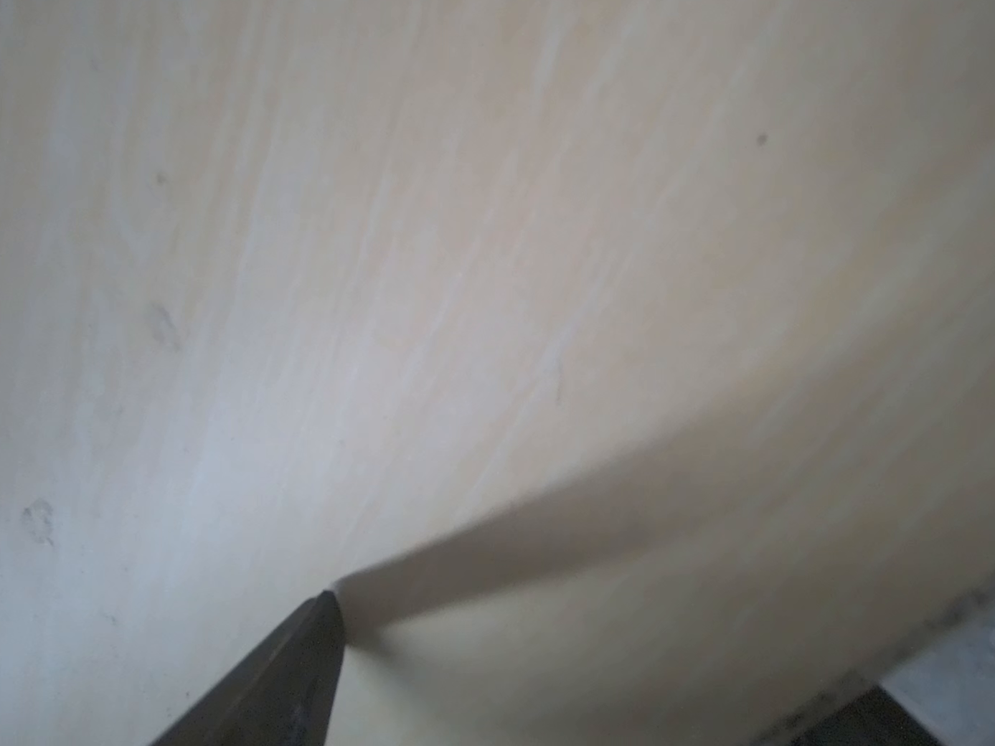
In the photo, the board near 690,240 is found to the right of the gripper.
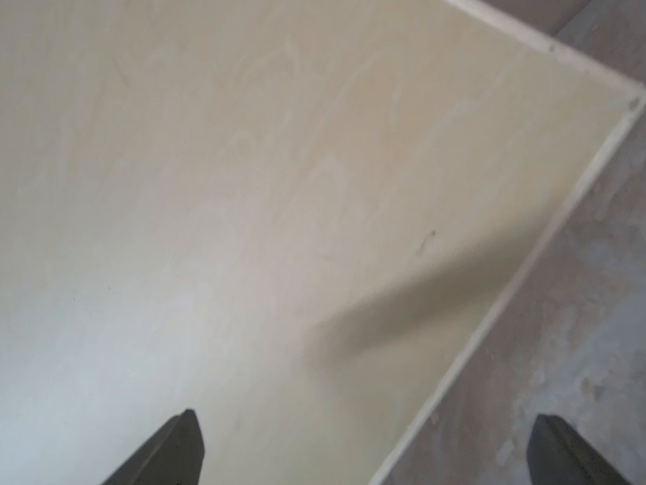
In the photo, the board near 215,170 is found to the left of the gripper.
